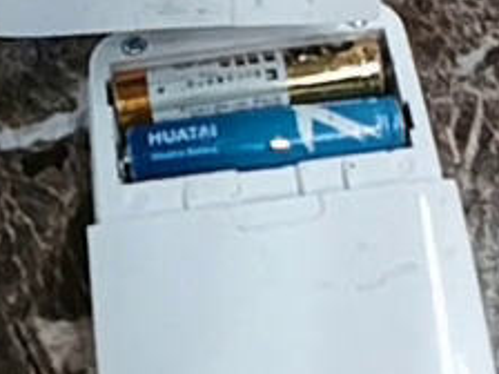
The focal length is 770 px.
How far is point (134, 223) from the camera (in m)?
0.11
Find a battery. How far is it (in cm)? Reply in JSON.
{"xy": [275, 136], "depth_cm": 11.3}
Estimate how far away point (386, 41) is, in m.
0.12
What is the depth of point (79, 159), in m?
0.13
